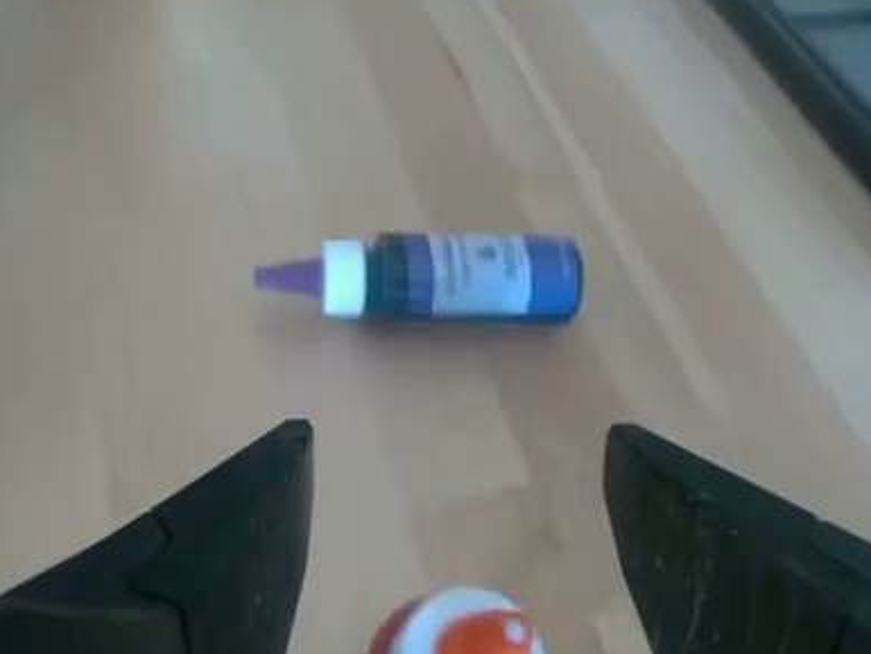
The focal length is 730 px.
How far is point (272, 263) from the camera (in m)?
0.29
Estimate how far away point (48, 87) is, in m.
0.33
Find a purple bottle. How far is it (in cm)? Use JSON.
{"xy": [426, 277], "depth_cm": 26.0}
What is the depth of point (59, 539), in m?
0.22
